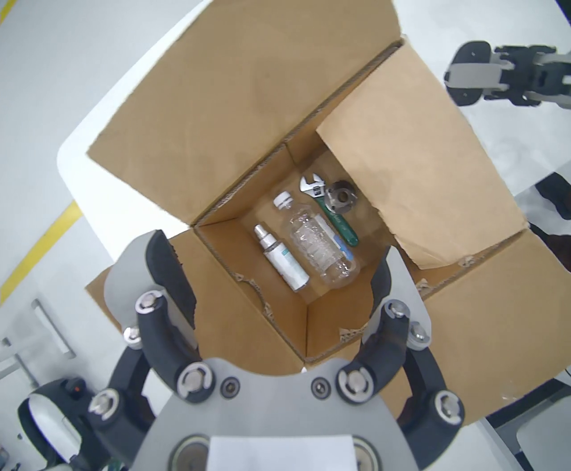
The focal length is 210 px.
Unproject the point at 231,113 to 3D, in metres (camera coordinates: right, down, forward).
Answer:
(-0.046, -0.125, 0.210)

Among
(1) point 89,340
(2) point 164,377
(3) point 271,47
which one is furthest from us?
(1) point 89,340

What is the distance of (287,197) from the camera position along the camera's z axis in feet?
1.26

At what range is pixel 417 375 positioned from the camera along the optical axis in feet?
0.24

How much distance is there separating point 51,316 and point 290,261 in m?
1.90

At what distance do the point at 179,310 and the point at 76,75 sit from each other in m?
1.73

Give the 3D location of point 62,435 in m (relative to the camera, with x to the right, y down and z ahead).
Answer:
(-1.283, 1.175, 1.080)

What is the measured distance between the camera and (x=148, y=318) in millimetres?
74

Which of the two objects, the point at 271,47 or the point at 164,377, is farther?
the point at 271,47

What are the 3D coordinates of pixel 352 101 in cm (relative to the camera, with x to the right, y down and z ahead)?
(8.3, -15.2, 23.1)

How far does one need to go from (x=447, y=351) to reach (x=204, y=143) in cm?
33.5

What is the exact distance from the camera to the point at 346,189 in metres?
0.35

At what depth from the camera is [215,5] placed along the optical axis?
6.19 inches

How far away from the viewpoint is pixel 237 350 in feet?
0.77

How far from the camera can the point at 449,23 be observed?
0.32 meters

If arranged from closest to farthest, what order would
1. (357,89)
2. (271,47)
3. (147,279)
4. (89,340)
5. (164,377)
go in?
(164,377) → (147,279) → (271,47) → (357,89) → (89,340)

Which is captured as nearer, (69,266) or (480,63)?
(480,63)

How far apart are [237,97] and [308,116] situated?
7.7cm

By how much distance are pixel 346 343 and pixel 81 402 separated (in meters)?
1.92

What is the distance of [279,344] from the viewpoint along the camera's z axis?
10.95 inches

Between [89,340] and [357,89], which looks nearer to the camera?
[357,89]

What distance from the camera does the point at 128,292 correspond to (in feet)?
0.28

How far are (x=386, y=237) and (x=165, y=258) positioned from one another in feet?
1.18
